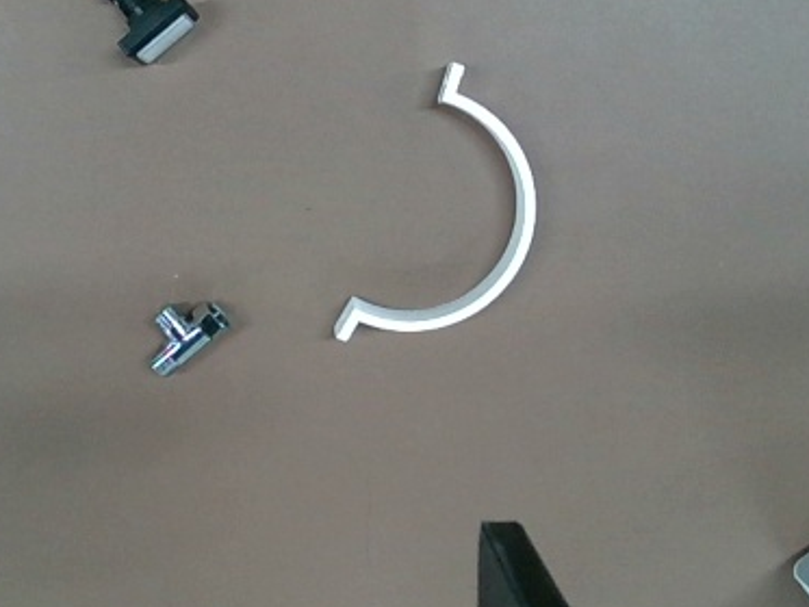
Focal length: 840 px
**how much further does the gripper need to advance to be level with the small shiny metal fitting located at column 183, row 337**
39.8 cm

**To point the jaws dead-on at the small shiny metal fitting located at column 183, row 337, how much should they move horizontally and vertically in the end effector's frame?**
left: 6.1 cm / down: 4.6 cm

